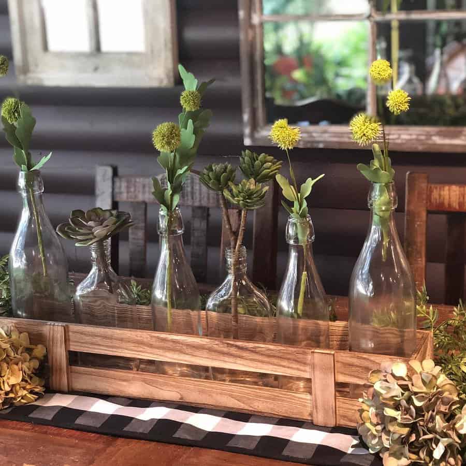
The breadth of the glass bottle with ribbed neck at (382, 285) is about 0.1 metres.
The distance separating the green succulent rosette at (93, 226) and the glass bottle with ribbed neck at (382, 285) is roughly 0.5 metres.
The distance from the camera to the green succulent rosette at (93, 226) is 1.8 metres.
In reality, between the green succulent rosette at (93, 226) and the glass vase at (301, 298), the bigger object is the glass vase.
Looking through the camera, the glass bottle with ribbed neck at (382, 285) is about 1.7 metres away.
